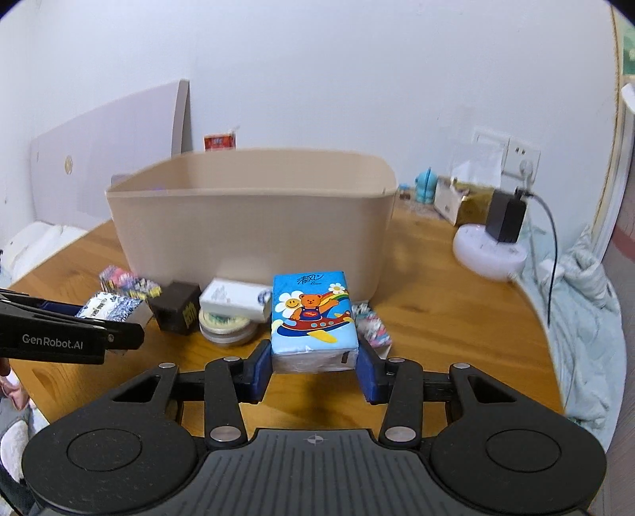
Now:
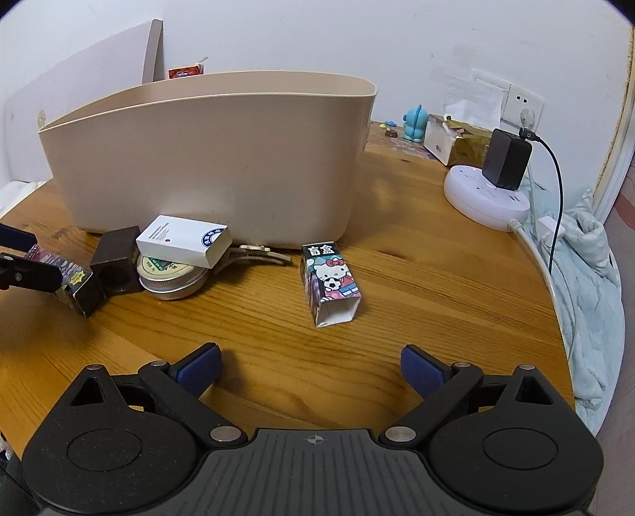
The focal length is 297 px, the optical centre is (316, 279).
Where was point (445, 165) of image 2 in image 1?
[453, 224]
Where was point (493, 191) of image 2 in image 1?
[494, 246]
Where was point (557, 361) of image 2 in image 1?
[551, 384]
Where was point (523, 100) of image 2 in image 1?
[521, 152]
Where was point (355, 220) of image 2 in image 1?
[379, 281]
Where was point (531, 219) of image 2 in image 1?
[532, 263]
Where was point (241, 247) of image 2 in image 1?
hidden
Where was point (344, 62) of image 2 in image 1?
[359, 128]
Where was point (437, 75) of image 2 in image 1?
[443, 136]
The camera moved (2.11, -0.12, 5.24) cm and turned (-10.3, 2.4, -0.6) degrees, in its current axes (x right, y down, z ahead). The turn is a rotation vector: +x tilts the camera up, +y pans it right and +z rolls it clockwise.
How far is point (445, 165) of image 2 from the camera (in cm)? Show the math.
Match in image 1: (453, 224)
Lens distortion: too large to triangulate
Estimated depth ~ 40.9 cm
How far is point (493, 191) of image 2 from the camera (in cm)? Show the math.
Match in image 1: (494, 246)
Lens distortion: too large to triangulate
Estimated depth ~ 29.0 cm
